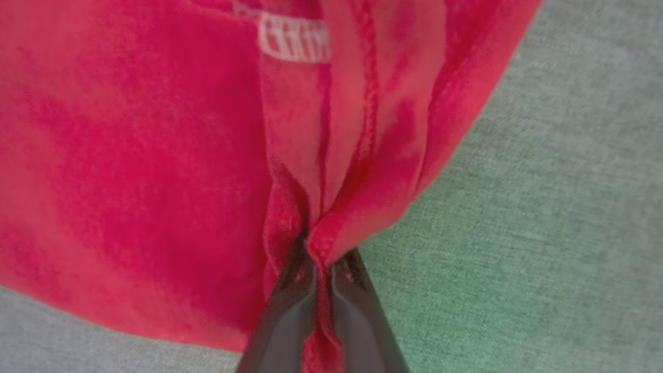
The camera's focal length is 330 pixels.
Q1. Please tell me the depth of the spot at pixel column 497, row 322 as seen from the camera. [inches] A rough figure will do.
A1. The spot at pixel column 497, row 322 sits about 4 inches away.

Q2. Tell me how far it is between the spot at pixel column 257, row 244 and the spot at pixel column 116, row 81. [inches] A rough figure will do.
A2. My estimate is 2 inches.

Q3. Depth reading at the spot at pixel column 89, row 5? [inches] A rough figure will do.
A3. That's 3 inches.

Q4. Need depth of the spot at pixel column 116, row 81 from the camera. [inches] A rough figure will do.
A4. Approximately 3 inches.

Q5. Give the 3D distance separating the spot at pixel column 646, row 177 and the spot at pixel column 600, row 258. [inches] A rough figure will do.
A5. Looks like 1 inch.

Q6. How far back from the lens is the spot at pixel column 454, row 295? [inches] A rough figure will do.
A6. The camera is 4 inches from the spot at pixel column 454, row 295.

Q7. Work out how far the spot at pixel column 257, row 244 is from the camera's viewpoint. [inches] A rough figure will do.
A7. Estimated at 4 inches.

